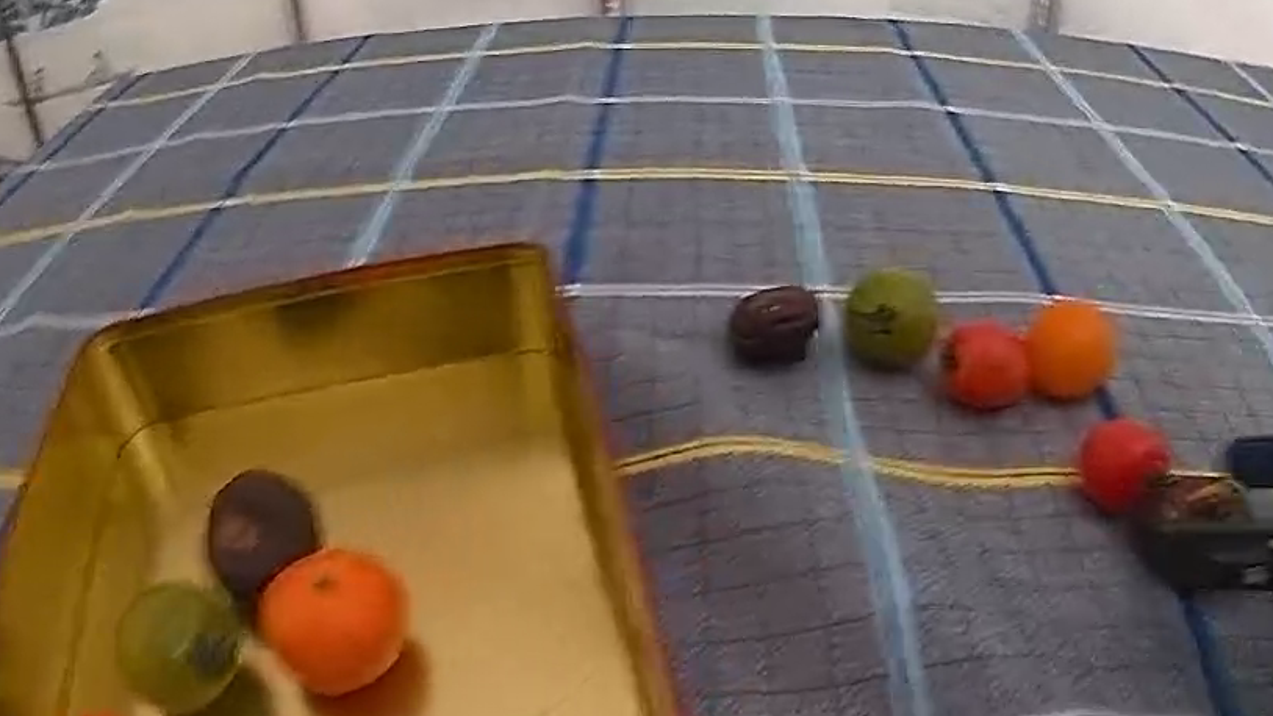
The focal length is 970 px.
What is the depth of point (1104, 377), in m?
0.33
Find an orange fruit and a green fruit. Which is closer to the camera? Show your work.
Orange fruit: at (333, 615), depth ≈ 23.4 cm
Green fruit: at (889, 318), depth ≈ 33.0 cm
Depths: 23.4 < 33.0
Closer: orange fruit
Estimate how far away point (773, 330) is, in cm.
33.7
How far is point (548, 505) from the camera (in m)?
0.30
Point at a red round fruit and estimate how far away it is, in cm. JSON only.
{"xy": [1123, 452], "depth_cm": 28.3}
